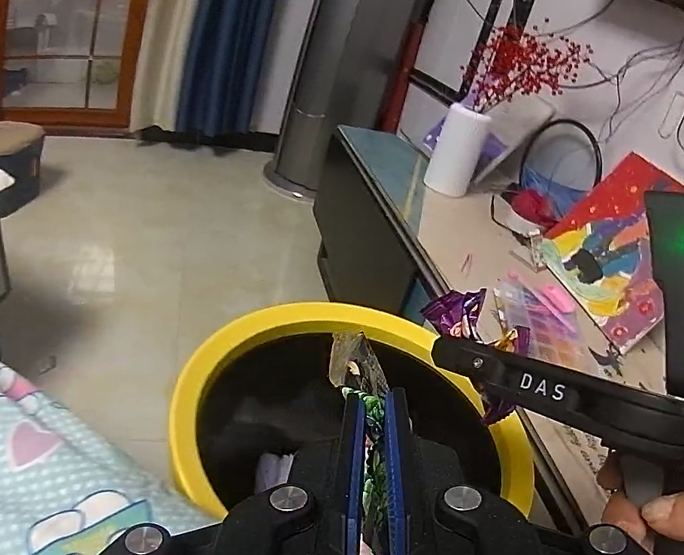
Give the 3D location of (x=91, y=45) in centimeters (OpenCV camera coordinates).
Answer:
(-122.2, -113.0, 179.6)

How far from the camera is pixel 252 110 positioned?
192.6 centimetres

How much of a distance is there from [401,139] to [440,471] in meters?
1.27

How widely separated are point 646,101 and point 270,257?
43.97 inches

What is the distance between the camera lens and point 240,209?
163.1 centimetres

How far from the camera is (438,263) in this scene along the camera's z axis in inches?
28.25

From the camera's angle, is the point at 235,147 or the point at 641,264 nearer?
the point at 641,264

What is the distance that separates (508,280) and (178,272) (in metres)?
0.91

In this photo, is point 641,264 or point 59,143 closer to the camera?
point 641,264

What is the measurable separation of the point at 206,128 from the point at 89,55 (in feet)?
2.63

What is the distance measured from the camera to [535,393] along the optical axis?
15.8 cm

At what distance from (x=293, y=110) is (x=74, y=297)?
42.48 inches

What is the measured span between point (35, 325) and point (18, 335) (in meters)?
0.05

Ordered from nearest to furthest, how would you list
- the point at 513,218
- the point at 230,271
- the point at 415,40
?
the point at 513,218, the point at 230,271, the point at 415,40

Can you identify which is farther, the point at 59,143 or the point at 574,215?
the point at 59,143

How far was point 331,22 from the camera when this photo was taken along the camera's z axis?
1502 millimetres

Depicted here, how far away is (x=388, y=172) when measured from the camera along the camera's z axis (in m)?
1.01

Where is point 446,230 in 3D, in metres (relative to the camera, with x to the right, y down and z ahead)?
(0.190, -0.088, 0.833)

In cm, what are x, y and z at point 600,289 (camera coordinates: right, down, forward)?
(44.1, 1.7, 70.6)

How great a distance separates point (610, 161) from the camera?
2.684ft

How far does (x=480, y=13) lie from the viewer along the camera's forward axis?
50.89 inches

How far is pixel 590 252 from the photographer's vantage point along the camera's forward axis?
2.462 feet

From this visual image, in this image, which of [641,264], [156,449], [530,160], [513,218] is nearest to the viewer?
[641,264]
